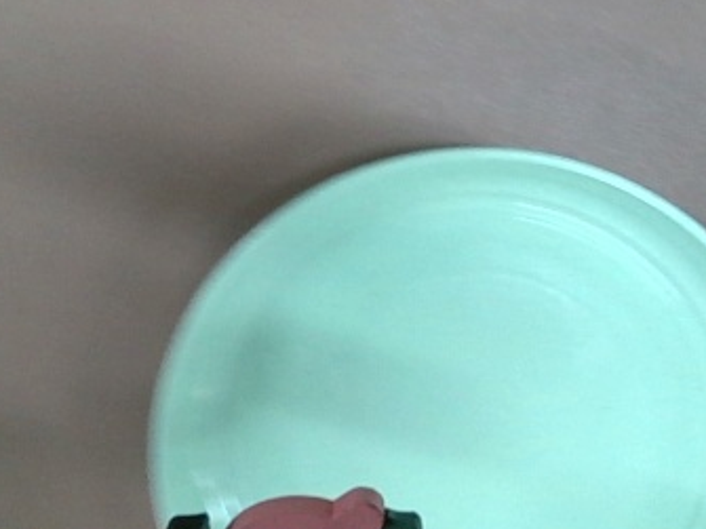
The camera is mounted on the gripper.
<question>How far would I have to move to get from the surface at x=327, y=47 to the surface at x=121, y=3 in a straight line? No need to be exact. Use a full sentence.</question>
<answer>The distance separating the surface at x=327, y=47 and the surface at x=121, y=3 is roughly 67mm.</answer>
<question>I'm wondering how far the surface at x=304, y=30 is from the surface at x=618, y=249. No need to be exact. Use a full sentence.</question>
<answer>Measured in 3D, the distance from the surface at x=618, y=249 to the surface at x=304, y=30 is 118mm.</answer>
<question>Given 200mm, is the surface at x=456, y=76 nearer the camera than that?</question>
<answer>No.</answer>
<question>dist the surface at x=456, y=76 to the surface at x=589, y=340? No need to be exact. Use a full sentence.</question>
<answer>The surface at x=589, y=340 lies at a distance from the surface at x=456, y=76 of about 93mm.</answer>
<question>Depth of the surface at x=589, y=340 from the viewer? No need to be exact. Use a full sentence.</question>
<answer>From the look of it, the surface at x=589, y=340 is 258mm from the camera.</answer>
